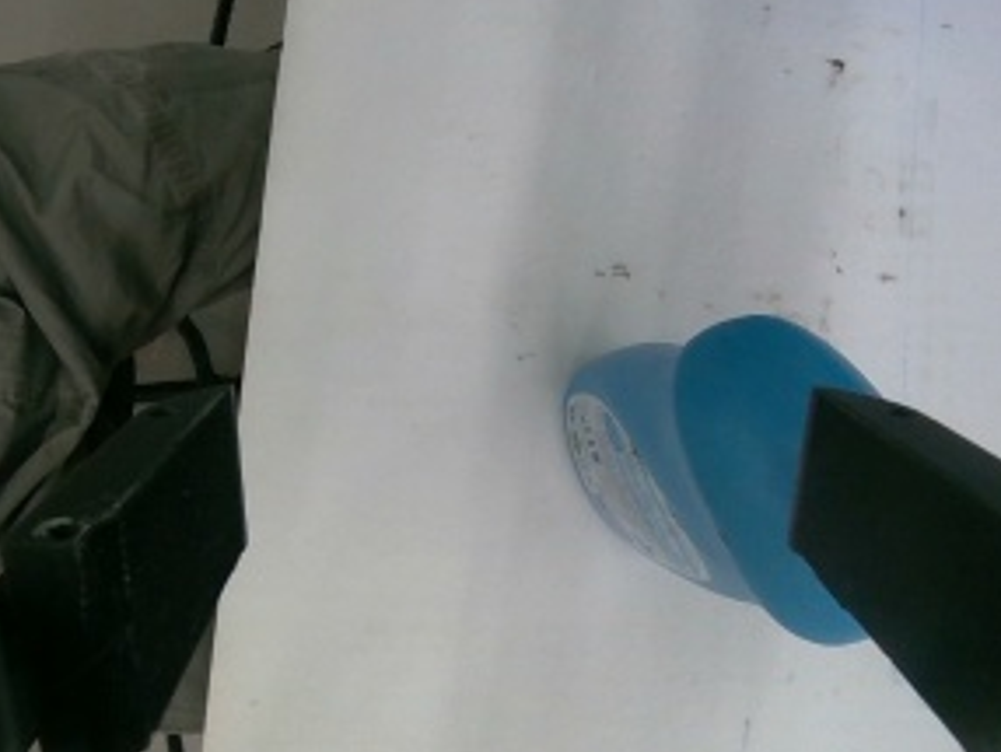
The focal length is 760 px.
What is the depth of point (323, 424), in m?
0.330
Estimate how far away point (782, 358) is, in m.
0.186
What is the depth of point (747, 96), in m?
0.351
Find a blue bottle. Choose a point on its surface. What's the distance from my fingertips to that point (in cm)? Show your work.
Where the fingertips would meet: at (506, 432), depth ≈ 11.2 cm
Blue bottle: at (687, 414), depth ≈ 19.0 cm
Ahead = object depth − fingertip depth = 19.0 − 11.2 = 7.8 cm
Right of the fingertips ≈ 5.1 cm
Down from the fingertips ≈ 0.0 cm
Distance = √(ahead² + right² + down²) = √(7.8² + 5.1² + 0.0²) = 9.3 cm
